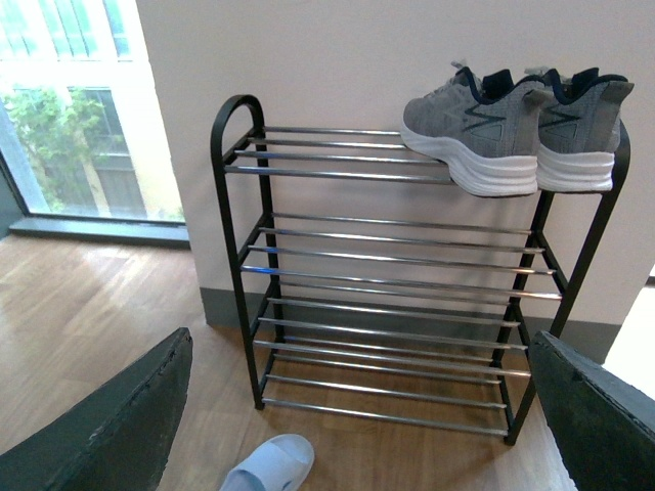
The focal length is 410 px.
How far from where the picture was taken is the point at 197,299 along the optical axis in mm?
1096

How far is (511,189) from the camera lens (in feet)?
1.278

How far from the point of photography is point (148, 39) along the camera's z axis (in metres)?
0.591

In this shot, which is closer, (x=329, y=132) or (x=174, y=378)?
(x=174, y=378)

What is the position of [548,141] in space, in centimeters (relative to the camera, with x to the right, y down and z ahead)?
(20.6, -10.2, 37.7)

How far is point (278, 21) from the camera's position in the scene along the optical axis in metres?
0.545

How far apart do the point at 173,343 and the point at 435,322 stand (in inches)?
31.55

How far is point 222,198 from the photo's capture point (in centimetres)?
50.8

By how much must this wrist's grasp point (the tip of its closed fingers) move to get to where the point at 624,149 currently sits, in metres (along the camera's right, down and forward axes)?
(0.279, -0.120, 0.289)

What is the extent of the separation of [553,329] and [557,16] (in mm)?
393

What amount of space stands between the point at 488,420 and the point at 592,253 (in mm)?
438

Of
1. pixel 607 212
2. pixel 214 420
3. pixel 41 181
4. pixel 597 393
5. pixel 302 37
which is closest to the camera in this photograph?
pixel 597 393

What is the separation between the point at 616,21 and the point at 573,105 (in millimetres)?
235

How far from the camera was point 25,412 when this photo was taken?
32.37 inches

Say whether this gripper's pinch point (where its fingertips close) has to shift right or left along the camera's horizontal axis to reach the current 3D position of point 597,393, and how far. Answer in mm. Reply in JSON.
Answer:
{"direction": "right", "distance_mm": 43}

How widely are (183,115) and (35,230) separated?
1153 millimetres

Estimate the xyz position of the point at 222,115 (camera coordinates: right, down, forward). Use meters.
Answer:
(-0.122, -0.158, 0.473)

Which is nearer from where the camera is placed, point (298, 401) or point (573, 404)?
point (573, 404)

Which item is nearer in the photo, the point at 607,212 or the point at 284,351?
the point at 607,212

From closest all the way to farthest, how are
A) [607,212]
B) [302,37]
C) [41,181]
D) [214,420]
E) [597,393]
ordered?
[597,393]
[607,212]
[302,37]
[214,420]
[41,181]

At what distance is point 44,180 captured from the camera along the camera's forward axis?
62.82 inches

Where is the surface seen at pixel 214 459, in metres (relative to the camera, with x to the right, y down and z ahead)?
(-0.201, 0.371, 0.716)

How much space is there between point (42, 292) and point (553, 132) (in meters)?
1.324

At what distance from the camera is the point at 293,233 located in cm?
69.1

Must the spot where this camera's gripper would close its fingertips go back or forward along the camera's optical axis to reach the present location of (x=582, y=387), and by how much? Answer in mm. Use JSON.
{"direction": "back", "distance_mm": 20}

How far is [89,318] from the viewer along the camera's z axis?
3.469 feet

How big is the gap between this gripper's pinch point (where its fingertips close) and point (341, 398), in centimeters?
74.9
